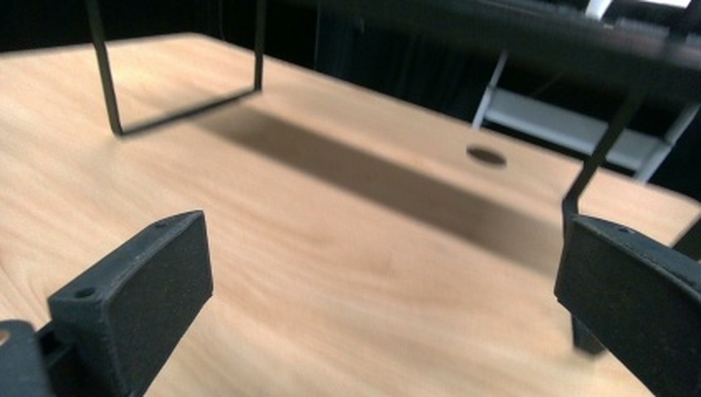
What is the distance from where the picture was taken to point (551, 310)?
0.565 feet

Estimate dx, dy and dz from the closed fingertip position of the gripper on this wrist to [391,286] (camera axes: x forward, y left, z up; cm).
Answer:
(5.4, -1.0, -3.5)

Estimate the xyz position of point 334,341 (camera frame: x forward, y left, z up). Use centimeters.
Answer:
(13.8, 0.6, -5.5)

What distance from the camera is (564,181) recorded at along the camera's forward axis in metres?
0.29

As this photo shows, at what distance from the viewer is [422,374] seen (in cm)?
13.3

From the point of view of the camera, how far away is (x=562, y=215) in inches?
9.79

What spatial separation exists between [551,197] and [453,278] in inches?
5.50

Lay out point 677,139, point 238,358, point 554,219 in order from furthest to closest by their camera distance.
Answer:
point 677,139 > point 554,219 > point 238,358

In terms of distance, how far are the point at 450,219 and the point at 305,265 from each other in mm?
100

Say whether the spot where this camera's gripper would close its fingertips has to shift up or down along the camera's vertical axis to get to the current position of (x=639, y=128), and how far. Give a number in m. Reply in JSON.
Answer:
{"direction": "up", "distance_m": 0.249}

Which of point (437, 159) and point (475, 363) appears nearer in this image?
point (475, 363)

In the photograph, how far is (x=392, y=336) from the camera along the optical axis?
0.14 m

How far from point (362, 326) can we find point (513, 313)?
0.07 m

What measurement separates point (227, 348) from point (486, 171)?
23.1cm

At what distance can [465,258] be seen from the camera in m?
0.19

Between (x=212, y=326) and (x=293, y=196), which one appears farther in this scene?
(x=293, y=196)

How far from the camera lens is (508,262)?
19.6 cm

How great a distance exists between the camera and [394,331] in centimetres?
14.6

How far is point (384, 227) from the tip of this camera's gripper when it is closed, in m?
0.09

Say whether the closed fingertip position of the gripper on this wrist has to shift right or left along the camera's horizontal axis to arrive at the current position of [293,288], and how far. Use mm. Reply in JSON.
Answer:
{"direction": "left", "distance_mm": 33}

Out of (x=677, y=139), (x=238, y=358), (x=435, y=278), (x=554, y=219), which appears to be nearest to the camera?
(x=238, y=358)

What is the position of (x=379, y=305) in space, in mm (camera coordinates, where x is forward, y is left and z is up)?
(156, -13, -46)

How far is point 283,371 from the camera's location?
125 millimetres

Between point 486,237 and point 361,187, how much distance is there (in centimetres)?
8.2

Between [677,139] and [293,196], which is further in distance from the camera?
[677,139]

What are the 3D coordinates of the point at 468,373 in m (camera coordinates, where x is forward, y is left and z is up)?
(0.137, -0.045, -0.067)

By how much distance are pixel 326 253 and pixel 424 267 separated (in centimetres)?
5.0
